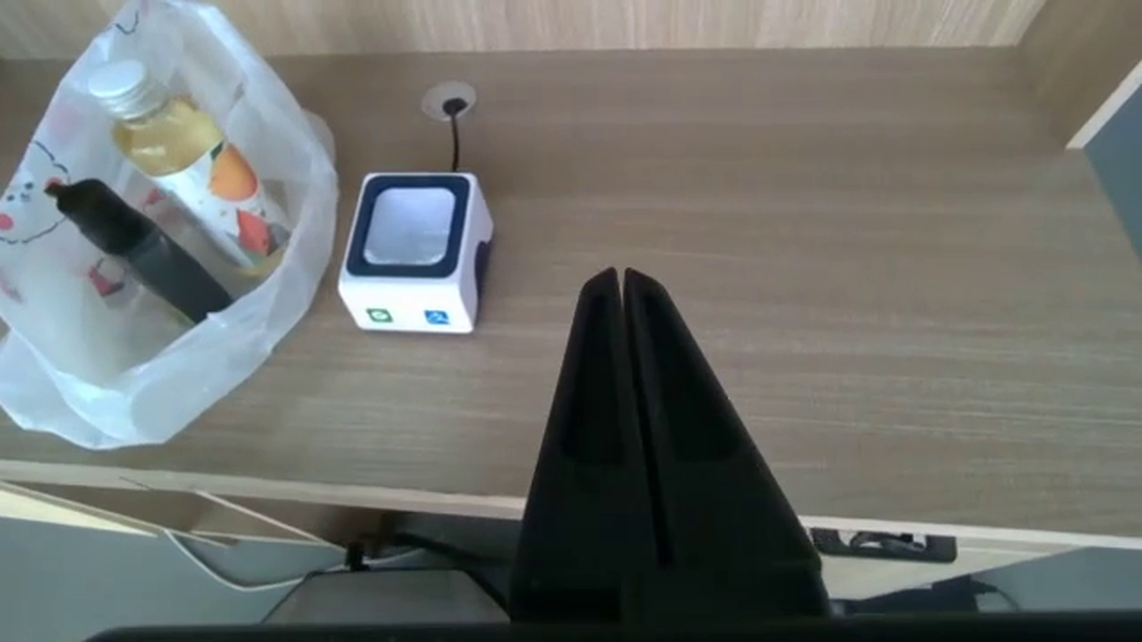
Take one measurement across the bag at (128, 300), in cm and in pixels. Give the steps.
Actual size: about 34.3 cm
Edges: (58, 435), (257, 56)
Size in the image = sqrt((257 - 58)^2 + (435 - 56)^2) = 428 px
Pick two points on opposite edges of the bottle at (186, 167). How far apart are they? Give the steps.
Actual size: about 5.9 cm
Edges: (165, 190), (222, 131)
Size in the image = sqrt((222 - 165)^2 + (190 - 131)^2) = 82 px
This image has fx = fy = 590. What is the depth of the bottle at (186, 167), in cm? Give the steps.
Distance = focal length * actual size / size in the image = 590 * 5.9 / 82 = 42.5 cm
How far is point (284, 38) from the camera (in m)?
0.633
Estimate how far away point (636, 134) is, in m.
0.555
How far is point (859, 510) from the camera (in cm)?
38.1
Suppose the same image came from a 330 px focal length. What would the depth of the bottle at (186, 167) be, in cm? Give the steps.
Distance = focal length * actual size / size in the image = 330 * 5.9 / 82 = 23.7 cm
